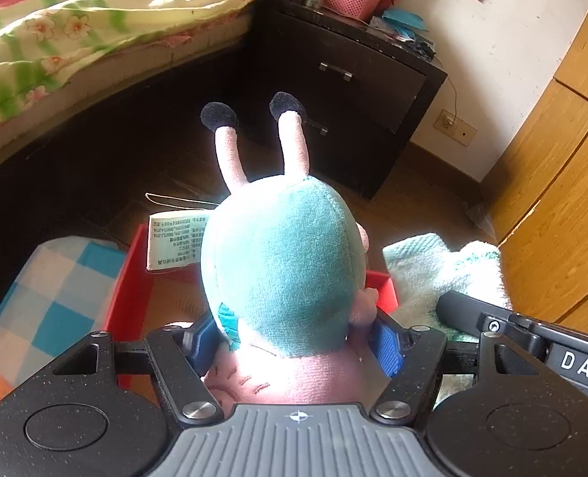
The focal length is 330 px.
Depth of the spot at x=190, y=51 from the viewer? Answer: 599 millimeters
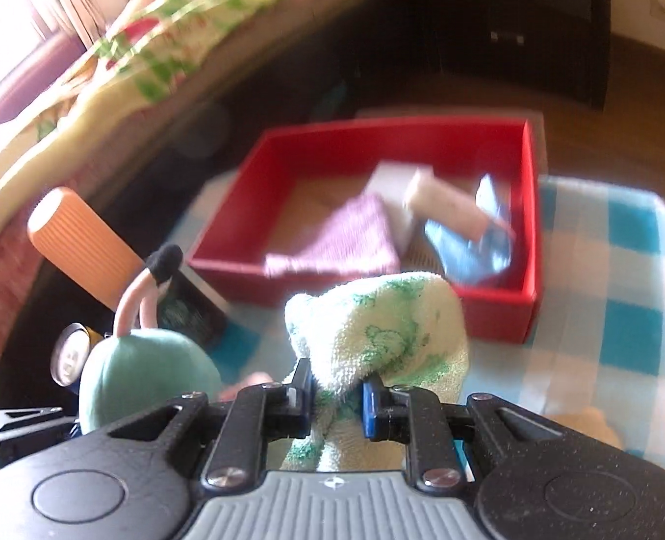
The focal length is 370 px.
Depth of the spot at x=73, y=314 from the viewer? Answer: 475 millimeters
